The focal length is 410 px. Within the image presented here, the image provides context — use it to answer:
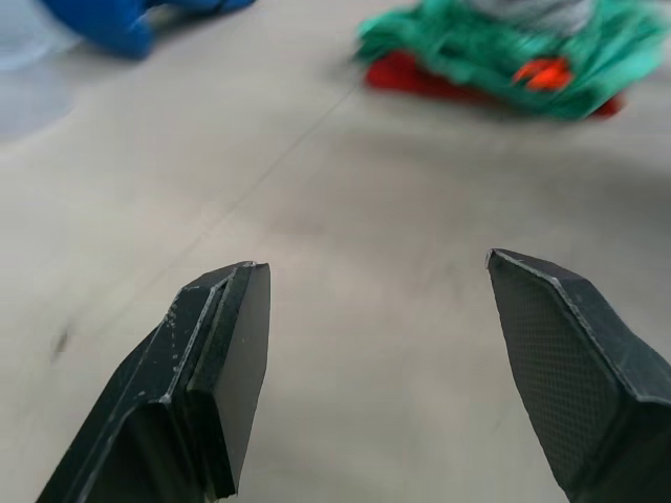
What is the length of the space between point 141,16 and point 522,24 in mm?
370

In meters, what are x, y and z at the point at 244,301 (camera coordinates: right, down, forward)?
(-0.016, 0.009, 0.075)

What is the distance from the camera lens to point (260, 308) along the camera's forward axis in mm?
88

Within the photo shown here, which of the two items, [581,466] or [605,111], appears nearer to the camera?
[581,466]

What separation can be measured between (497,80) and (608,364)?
1.078ft

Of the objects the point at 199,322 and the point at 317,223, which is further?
the point at 317,223

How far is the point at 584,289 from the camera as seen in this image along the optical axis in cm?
7.0

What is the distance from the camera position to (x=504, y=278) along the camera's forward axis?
93mm

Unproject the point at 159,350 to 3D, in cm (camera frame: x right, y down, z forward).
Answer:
(-2.7, 1.5, 6.2)

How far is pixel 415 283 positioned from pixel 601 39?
0.288 m

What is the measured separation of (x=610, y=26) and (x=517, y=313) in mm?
391

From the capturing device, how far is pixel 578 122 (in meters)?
0.336

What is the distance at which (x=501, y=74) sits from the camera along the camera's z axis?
1.089 ft

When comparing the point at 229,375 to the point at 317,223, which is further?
the point at 317,223

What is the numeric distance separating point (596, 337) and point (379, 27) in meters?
0.389

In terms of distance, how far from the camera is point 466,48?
33.7 centimetres

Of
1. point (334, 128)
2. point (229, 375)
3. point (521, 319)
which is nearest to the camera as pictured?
point (229, 375)

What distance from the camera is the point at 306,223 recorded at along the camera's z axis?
268 mm

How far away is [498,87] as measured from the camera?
0.335 meters

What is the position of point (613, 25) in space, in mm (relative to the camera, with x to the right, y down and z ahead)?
(240, -195, 353)

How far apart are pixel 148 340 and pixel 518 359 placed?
7.1cm

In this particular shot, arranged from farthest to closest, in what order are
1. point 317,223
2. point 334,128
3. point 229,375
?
point 334,128, point 317,223, point 229,375

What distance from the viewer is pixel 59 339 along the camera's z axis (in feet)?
0.717
